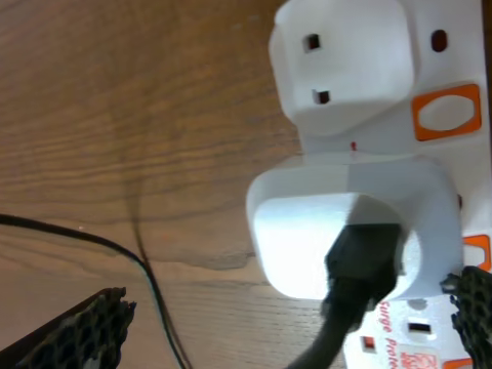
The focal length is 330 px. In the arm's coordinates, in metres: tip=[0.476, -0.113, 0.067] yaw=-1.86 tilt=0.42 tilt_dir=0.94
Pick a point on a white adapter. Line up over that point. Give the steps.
White adapter: pixel (302, 238)
Where the gripper would land: (298, 272)
Error right in the picture ≈ 0.001 m
Error up in the picture ≈ 0.013 m
Picture right, in the arm's axes = (cos(yaw), sin(yaw)) = (cos(-1.86), sin(-1.86)) = (-0.285, -0.958)
Picture up, in the arm's axes = (-sin(yaw), cos(yaw)) = (0.958, -0.285)
Move = error right × picture right + error up × picture up = 0.001 × (-0.285, -0.958) + 0.013 × (0.958, -0.285) = (0.012, -0.005) m
Target = tip + move = (0.476, -0.113) + (0.012, -0.005) = (0.488, -0.118) m
Distance to move = √(0.012² + (-0.005)²) = 0.013 m
Lined up before moving (within 0.02 m)? 0.013 < 0.02, so yes
